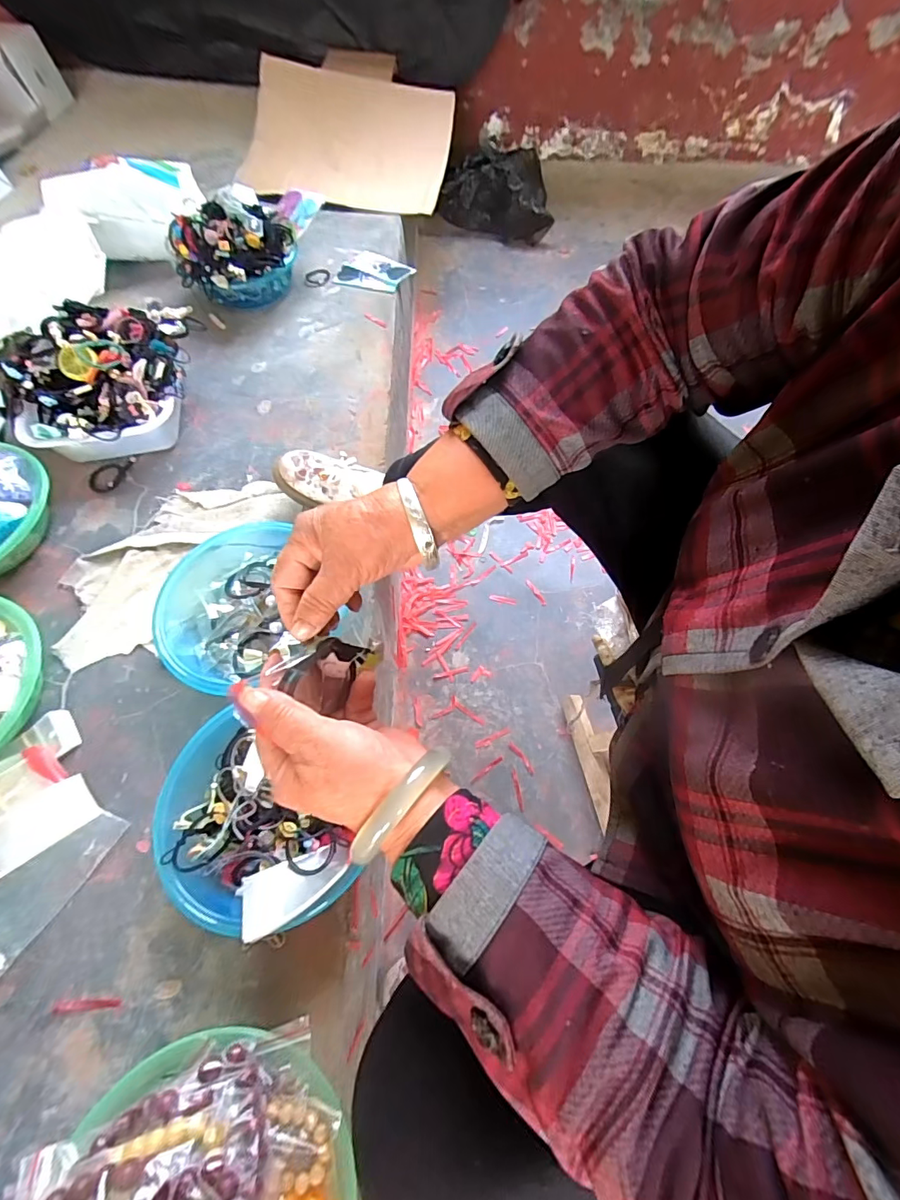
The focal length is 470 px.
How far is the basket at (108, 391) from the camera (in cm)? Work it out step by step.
Endpoints: (0, 366), (183, 366)
Physical size ~ 29.3 cm
Apparent size = 183 - 0 = 183 px
Depth = focal length * physical size / apparent size = 470 * 29.3 / 183 = 75.3 cm
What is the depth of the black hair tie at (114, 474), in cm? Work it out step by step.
Endpoints: (94, 492), (130, 457)
Physical size ~ 8.0 cm
Apparent size = sqrt((130 - 94)**2 + (492 - 457)**2) = 50 px
Depth = focal length * physical size / apparent size = 470 * 8.0 / 50 = 75.2 cm
